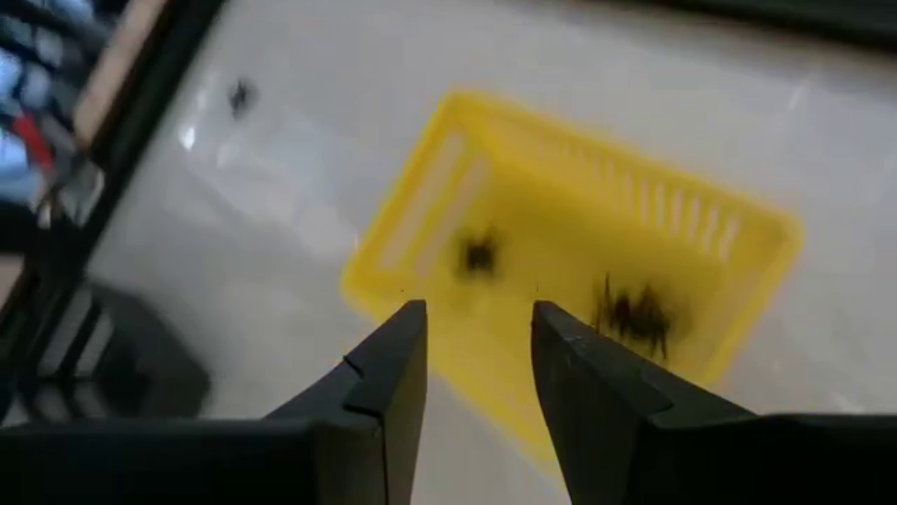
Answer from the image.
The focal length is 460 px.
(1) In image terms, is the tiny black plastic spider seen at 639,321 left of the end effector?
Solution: No.
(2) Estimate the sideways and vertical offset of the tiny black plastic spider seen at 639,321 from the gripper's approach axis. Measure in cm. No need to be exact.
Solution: Right by 8 cm and down by 5 cm.
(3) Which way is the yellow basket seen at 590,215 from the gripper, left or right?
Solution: Right.
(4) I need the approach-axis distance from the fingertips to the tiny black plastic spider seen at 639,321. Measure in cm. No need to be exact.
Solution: About 8 cm.
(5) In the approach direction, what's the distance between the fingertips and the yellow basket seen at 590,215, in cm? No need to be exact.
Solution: About 12 cm.
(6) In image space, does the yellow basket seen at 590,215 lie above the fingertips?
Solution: Yes.
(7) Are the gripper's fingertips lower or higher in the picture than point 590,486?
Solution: Higher.
